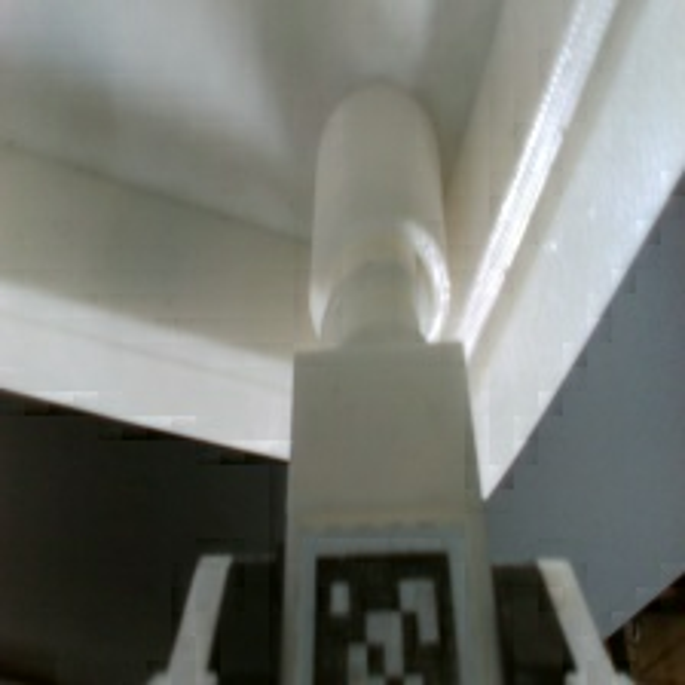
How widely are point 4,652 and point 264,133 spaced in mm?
315

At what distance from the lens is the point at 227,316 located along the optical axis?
4.80 inches

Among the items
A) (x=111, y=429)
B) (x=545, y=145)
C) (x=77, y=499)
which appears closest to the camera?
(x=545, y=145)

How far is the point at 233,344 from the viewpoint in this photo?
120 mm

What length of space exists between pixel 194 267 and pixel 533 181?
82 mm

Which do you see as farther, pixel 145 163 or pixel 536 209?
pixel 145 163

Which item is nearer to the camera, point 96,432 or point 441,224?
point 441,224

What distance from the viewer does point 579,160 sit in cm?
9.2

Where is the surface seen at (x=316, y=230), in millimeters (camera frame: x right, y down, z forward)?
(-7, -14, 109)

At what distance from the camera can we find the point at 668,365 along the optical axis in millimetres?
167

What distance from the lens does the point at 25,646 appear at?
30.8cm

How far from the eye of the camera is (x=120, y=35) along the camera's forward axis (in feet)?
0.365

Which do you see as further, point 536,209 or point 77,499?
point 77,499

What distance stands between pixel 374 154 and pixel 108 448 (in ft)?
0.481

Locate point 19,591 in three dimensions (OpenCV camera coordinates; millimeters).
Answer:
(-181, 79, 267)

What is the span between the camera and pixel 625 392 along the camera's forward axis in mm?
175

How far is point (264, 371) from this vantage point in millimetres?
123

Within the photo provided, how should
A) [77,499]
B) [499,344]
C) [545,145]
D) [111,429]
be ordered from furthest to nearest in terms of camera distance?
[77,499] → [111,429] → [499,344] → [545,145]

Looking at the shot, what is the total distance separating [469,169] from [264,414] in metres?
0.064

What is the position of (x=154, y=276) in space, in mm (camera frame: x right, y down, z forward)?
(-48, -8, 121)

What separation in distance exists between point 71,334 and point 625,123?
0.405 feet

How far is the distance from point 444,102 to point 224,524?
0.519ft

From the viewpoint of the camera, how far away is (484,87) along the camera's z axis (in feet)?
0.370
